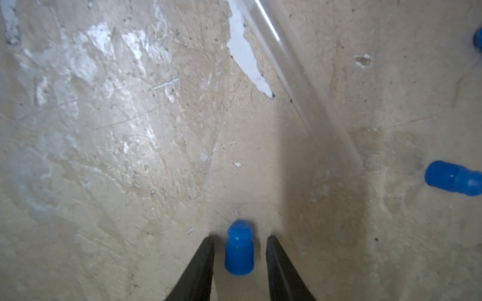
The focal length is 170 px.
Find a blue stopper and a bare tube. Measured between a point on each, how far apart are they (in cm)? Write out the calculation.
Blue stopper: at (240, 247), depth ~ 8.5 cm
Bare tube: at (265, 16), depth ~ 8.1 cm
Offset across the image ~ 10.6 cm
Depth offset = 8.5 - 8.1 = 0.4 cm
Straight-line distance = sqrt(offset across the image**2 + depth offset**2) = sqrt(10.6**2 + 0.4**2) = 10.6 cm
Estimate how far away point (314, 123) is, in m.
0.092
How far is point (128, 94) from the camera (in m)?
0.080
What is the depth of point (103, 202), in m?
0.087
